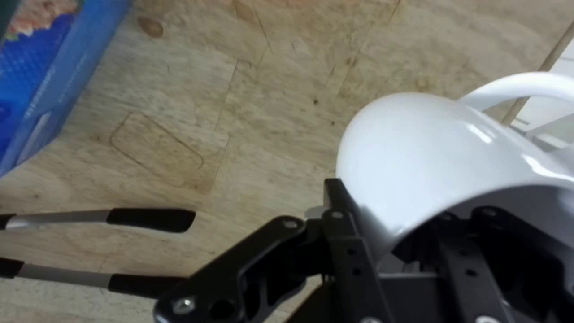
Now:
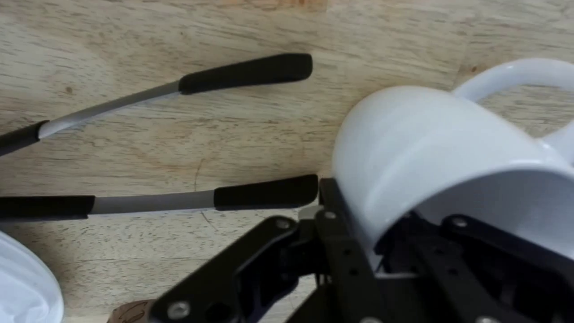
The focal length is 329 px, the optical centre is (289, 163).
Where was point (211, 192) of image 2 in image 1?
[110, 275]
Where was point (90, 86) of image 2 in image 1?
[51, 197]
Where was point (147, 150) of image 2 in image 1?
[74, 239]
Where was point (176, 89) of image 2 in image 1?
[105, 219]
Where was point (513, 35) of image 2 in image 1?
hidden
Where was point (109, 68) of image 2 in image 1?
[68, 191]
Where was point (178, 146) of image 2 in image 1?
[97, 241]
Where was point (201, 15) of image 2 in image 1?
[135, 180]
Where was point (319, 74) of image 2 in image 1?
[199, 223]
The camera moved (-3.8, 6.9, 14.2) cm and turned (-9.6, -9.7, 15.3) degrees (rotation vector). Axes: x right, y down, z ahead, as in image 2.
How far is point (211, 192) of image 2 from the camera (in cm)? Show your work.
In image 1: (110, 275)
Lens distortion: small
Corrected for the turn = (110, 275) rotated by (9.6, 9.7, -15.3) degrees = (207, 243)
Parallax in y = 243 - 192 = 51 px
Pixels from centre = 243 - 163 = 80 px
Depth = (focal length × move down - pixels from centre × move ahead) / parallax = (329 × 6.9 - 80 × 14.2) / 51 = (2270.1 - 1136) / 51 = 1134.1 / 51 = 22.2 cm
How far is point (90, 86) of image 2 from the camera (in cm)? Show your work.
In image 1: (51, 197)
Lens distortion: small
Corrected for the turn = (51, 197) rotated by (9.6, 9.7, -15.3) degrees = (138, 190)
Parallax in y = 190 - 86 = 104 px
Pixels from centre = 190 - 163 = 27 px
Depth = (focal length × move down - pixels from centre × move ahead) / parallax = (329 × 6.9 - 27 × 14.2) / 104 = (2270.1 - 383.4) / 104 = 1886.7 / 104 = 18.1 cm
